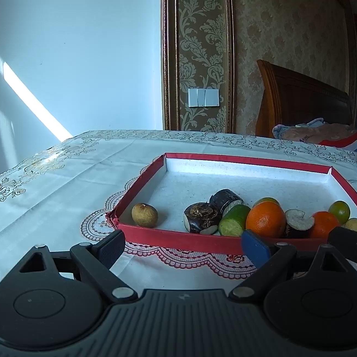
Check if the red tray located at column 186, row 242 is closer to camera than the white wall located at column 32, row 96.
yes
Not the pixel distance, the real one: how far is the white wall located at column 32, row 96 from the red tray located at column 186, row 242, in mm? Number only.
893
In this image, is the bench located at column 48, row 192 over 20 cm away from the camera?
yes
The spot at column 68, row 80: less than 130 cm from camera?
yes
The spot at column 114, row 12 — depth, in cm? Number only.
65.8
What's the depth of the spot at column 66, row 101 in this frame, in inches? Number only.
29.3
